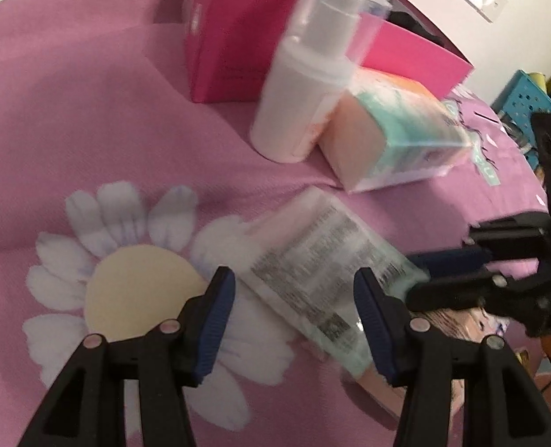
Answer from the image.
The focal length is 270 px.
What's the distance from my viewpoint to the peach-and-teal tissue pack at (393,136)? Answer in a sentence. The distance from the camera to the peach-and-teal tissue pack at (393,136) is 13.2 cm.
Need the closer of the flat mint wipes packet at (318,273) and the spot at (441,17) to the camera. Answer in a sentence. Out of the flat mint wipes packet at (318,273) and the spot at (441,17), closest to the camera is the flat mint wipes packet at (318,273).
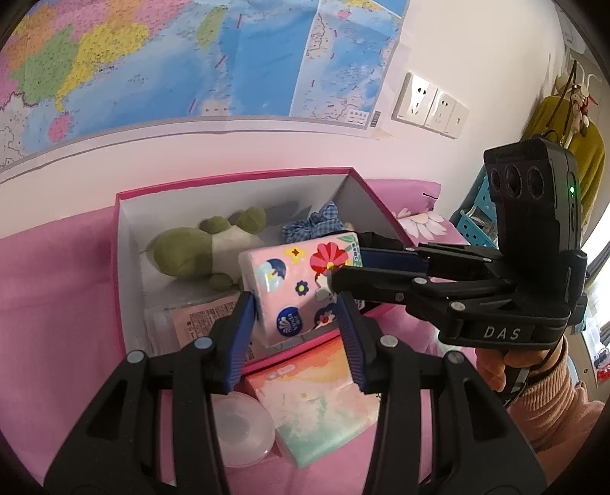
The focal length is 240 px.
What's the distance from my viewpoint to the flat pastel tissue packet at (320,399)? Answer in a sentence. The distance from the camera to the flat pastel tissue packet at (320,399) is 14.6 cm.
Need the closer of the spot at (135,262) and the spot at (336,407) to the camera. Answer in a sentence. Out of the spot at (135,262) and the spot at (336,407), closest to the camera is the spot at (336,407).
